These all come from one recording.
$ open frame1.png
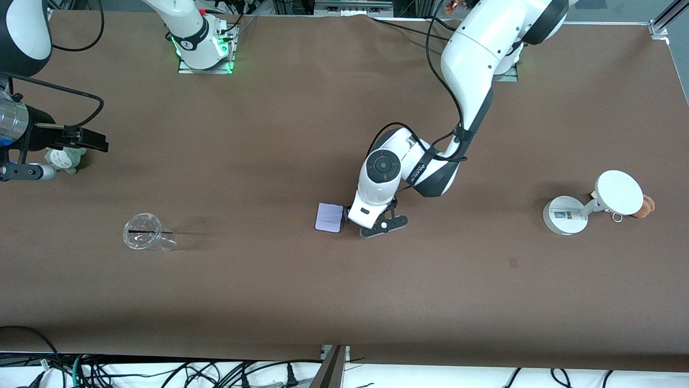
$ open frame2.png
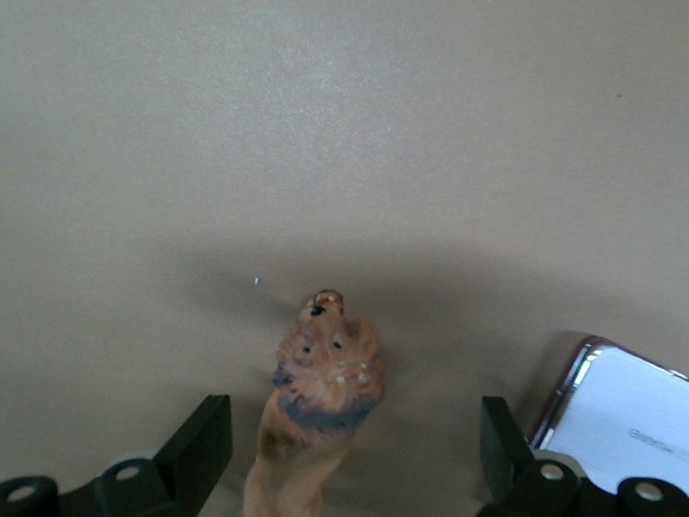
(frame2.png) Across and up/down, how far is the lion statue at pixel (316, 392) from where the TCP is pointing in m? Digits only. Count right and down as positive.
[-0.011, -0.014]
